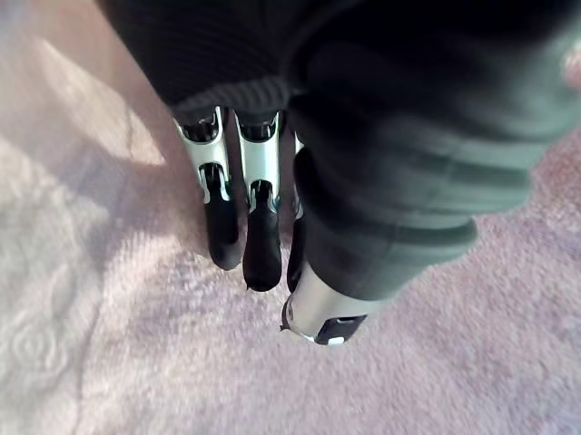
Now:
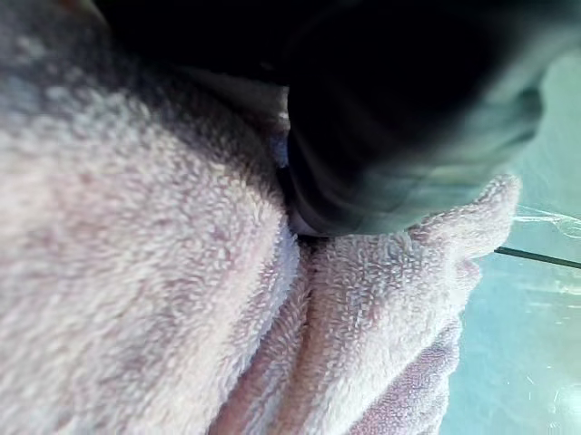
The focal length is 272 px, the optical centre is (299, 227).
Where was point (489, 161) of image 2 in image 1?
moved
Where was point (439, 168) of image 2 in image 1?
moved
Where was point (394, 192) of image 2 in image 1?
moved
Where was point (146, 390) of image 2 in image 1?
out of view
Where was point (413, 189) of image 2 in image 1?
moved
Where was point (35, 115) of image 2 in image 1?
out of view
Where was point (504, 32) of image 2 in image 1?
on the gripper
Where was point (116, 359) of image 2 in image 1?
out of view
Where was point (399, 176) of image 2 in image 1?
moved
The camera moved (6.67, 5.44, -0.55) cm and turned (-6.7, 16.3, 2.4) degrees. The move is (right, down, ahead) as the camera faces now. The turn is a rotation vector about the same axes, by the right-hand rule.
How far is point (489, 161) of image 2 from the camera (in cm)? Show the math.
Same point in image 1: it moved, so can't triangulate
Depth ~ 6.5 cm
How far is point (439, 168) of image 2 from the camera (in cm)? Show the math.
Same point in image 1: it moved, so can't triangulate
Depth ~ 6.4 cm
